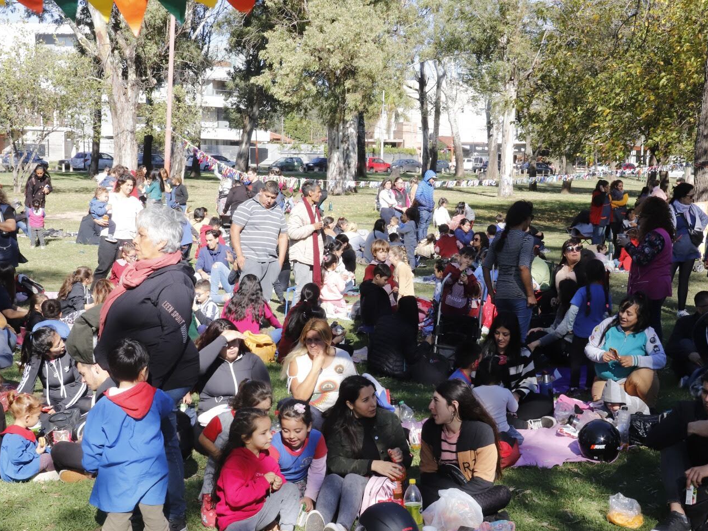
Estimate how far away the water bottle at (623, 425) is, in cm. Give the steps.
Edge pixels: (624, 404), (621, 445)
Actual size ≈ 36.0 cm
Size in pixels = sqrt((624 - 621)^2 + (445 - 404)^2) = 41 px
Focal length ≈ 800 px
Distance = focal length * actual size / size in pixels = 800 * 36.0 / 41 = 702.4 cm
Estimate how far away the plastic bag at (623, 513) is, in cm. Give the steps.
Edge pixels: (606, 515), (643, 516)
Actual size ≈ 24.9 cm
Size in pixels = sqrt((643 - 606)^2 + (516 - 515)^2) = 37 px
Distance = focal length * actual size / size in pixels = 800 * 24.9 / 37 = 538.4 cm
